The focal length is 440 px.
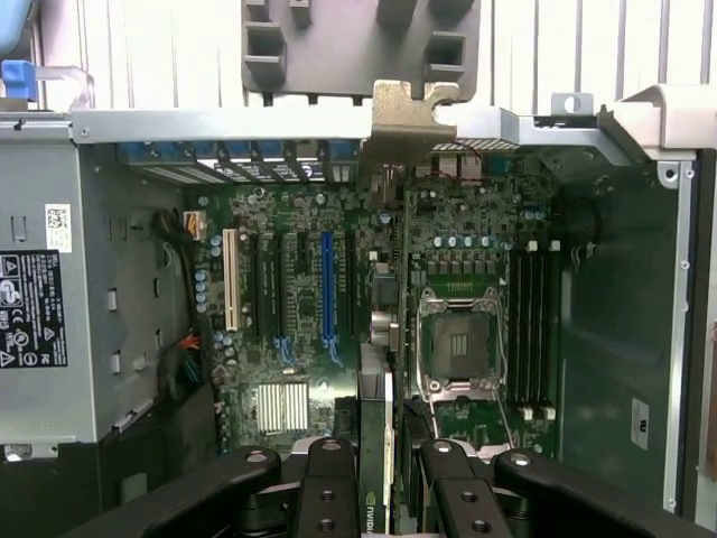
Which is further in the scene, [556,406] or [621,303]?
[556,406]

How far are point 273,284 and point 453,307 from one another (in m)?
0.158

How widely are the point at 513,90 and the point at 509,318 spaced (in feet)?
0.677

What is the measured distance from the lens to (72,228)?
0.233m

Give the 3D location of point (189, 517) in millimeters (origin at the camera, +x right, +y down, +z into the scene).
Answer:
(-31, 45, 81)

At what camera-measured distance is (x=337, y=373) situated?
391 mm

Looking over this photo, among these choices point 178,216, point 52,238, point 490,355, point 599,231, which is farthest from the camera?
point 490,355

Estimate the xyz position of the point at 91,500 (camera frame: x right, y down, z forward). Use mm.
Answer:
(-150, 127, 245)

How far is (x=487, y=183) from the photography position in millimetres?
381

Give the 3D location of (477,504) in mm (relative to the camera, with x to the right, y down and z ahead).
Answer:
(22, 43, 81)

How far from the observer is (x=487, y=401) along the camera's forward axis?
395mm

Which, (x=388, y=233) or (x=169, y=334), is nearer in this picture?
(x=169, y=334)

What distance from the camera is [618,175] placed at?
0.287 m

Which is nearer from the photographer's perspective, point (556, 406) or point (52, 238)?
point (52, 238)

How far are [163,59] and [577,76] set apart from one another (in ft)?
1.219

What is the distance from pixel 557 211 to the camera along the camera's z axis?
384 millimetres

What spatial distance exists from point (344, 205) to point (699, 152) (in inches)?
9.61

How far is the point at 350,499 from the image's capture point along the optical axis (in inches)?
3.29

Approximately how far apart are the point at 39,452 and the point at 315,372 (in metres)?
0.203

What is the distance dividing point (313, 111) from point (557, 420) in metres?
0.343

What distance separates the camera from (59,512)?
9.67 inches

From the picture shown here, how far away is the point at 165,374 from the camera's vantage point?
31.9 centimetres

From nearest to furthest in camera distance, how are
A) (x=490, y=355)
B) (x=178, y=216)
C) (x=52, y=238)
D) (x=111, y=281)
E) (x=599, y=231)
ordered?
1. (x=52, y=238)
2. (x=111, y=281)
3. (x=599, y=231)
4. (x=178, y=216)
5. (x=490, y=355)
